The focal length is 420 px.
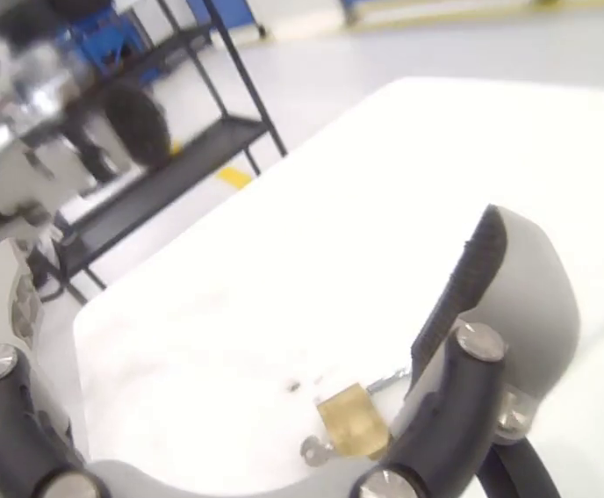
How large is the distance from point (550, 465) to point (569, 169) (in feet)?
0.814

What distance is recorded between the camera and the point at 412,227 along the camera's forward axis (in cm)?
39.7

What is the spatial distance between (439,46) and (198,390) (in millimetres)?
2258

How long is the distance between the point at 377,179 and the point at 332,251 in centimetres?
11.1

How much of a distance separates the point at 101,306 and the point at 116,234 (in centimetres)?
61.2

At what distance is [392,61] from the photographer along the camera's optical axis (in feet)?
7.377

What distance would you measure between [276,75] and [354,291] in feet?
9.710

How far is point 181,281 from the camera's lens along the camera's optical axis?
487 mm

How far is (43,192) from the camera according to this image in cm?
26.1

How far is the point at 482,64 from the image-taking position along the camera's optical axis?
1.833 metres

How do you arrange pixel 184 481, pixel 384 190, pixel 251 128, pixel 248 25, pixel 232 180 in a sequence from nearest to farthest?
pixel 184 481, pixel 384 190, pixel 251 128, pixel 232 180, pixel 248 25

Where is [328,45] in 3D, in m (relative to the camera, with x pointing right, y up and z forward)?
(0.203, 1.483, 2.985)

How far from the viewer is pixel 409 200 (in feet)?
1.403

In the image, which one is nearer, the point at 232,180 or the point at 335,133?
the point at 335,133

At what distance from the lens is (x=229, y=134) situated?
1238 millimetres

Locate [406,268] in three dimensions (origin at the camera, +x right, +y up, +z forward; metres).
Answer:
(0.087, -0.014, 0.365)

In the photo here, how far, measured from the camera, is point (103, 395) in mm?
398

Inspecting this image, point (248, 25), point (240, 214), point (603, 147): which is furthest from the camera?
point (248, 25)

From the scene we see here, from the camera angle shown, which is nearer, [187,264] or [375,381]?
[375,381]

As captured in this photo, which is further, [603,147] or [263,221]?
[263,221]

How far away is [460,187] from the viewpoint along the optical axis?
0.411m

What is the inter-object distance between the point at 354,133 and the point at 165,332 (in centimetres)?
35.5

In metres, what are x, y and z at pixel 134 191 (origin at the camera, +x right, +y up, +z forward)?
(-0.510, 0.180, 1.234)
